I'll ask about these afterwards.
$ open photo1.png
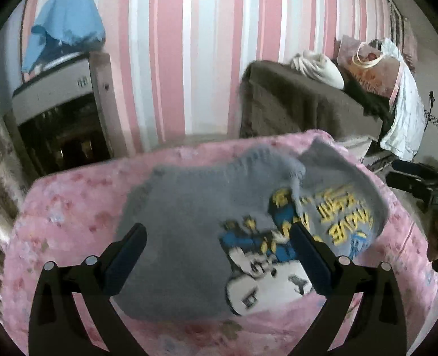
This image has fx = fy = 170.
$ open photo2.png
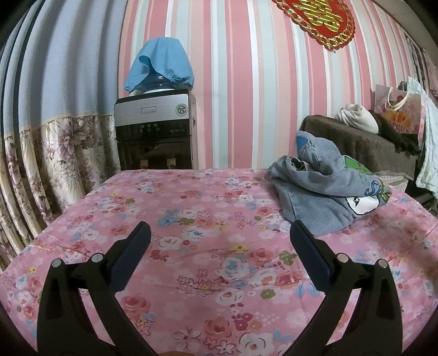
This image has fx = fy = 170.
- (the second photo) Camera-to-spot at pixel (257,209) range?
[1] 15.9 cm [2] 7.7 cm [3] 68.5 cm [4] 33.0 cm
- [4]
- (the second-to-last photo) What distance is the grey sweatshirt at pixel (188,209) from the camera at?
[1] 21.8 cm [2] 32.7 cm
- [1]
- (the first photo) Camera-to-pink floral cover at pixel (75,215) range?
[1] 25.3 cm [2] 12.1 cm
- [1]
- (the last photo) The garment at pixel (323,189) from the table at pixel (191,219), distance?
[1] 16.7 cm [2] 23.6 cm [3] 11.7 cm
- [2]
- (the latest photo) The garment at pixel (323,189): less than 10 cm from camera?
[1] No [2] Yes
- [1]
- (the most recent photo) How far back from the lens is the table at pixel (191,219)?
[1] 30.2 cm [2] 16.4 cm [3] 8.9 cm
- [1]
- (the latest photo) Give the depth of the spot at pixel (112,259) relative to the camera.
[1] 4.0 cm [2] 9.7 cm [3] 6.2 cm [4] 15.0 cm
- [3]
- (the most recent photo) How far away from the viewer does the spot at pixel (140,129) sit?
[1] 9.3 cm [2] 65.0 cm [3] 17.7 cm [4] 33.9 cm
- [2]
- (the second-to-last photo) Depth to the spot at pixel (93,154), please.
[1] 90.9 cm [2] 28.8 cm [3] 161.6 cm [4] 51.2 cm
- [4]
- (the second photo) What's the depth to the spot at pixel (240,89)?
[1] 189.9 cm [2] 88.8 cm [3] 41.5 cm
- [2]
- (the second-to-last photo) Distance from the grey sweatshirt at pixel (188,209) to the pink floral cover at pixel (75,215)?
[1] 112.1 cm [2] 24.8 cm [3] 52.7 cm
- [2]
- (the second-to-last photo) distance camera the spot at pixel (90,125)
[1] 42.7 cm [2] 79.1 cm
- [1]
